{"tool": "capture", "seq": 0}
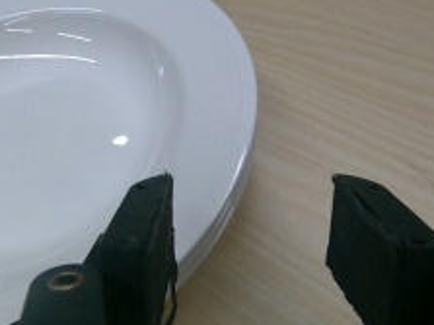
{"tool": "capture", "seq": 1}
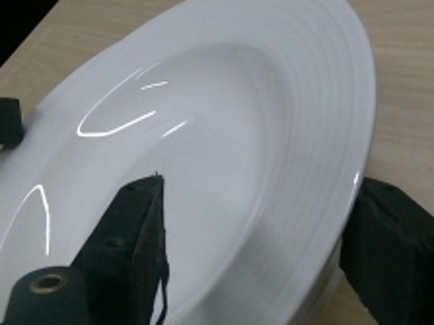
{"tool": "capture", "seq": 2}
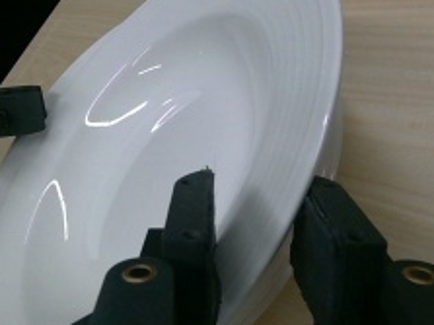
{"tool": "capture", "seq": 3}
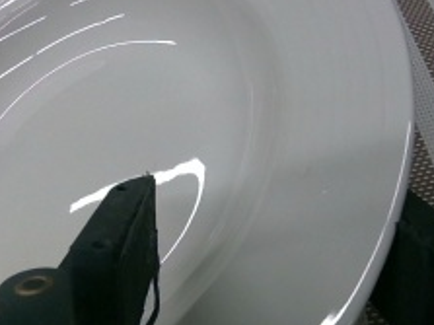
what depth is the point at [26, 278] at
approx. 6.8 cm
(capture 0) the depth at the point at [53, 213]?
approx. 19.1 cm
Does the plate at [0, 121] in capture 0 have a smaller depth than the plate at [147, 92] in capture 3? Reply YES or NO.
NO
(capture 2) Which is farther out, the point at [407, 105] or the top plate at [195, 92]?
the top plate at [195, 92]
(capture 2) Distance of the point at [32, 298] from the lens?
approx. 20.0 cm
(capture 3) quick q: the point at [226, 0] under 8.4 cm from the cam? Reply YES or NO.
NO
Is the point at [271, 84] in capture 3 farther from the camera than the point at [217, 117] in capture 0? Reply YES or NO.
NO
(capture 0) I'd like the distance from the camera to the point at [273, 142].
approx. 21.5 cm
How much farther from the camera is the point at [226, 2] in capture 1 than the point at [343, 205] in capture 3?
13.2 cm
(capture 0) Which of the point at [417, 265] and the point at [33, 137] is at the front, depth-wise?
the point at [417, 265]
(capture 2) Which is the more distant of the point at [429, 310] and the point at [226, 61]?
the point at [226, 61]
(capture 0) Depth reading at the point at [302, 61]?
approx. 24.8 cm
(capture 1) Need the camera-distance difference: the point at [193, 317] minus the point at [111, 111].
approx. -12.2 cm
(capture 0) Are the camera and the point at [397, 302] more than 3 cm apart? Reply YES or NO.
YES
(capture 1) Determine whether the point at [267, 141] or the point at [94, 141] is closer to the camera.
the point at [267, 141]
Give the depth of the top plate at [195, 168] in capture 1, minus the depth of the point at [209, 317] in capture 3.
12.7 cm
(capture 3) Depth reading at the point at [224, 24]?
approx. 14.3 cm
